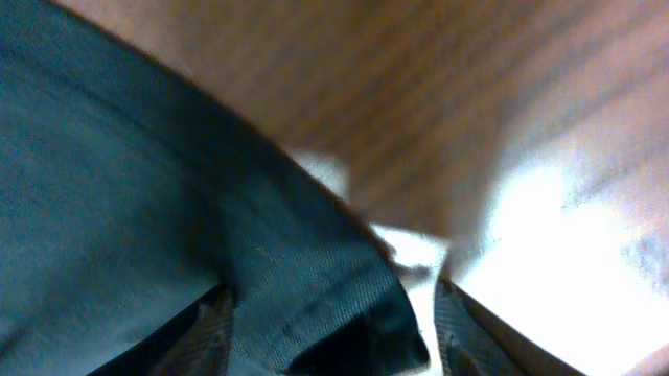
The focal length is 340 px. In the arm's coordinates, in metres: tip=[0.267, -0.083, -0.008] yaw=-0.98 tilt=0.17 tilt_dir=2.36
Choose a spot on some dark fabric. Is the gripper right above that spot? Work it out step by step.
Dark fabric: at (159, 207)
Spot straight below the gripper: (330, 310)
Offset right in the picture ≈ -0.044 m
Offset up in the picture ≈ 0.030 m
Picture right, in the arm's axes = (cos(yaw), sin(yaw)) = (cos(-0.98), sin(-0.98)) = (0.557, -0.830)
Picture up, in the arm's axes = (-sin(yaw), cos(yaw)) = (0.830, 0.557)
Move = offset right × picture right + offset up × picture up = -0.044 × (0.557, -0.830) + 0.030 × (0.830, 0.557) = (0.000, 0.053) m
Goal = tip + move = (0.267, -0.083) + (0.000, 0.053) = (0.267, -0.030) m
Distance to move = √(0.000² + 0.053²) = 0.053 m
Lined up (within 0.02 m)? 0.053 ≥ 0.02, so no
